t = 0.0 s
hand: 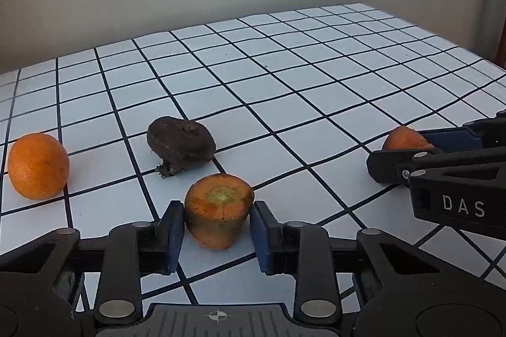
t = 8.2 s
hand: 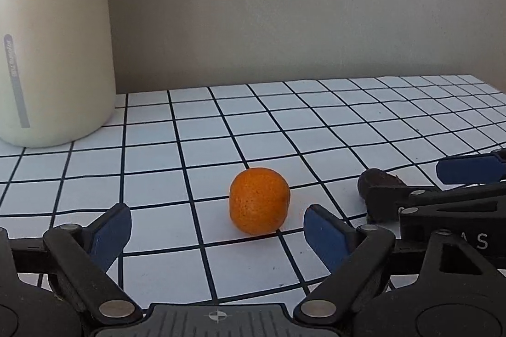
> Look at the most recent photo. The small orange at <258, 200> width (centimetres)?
Approximately 3.5 cm.
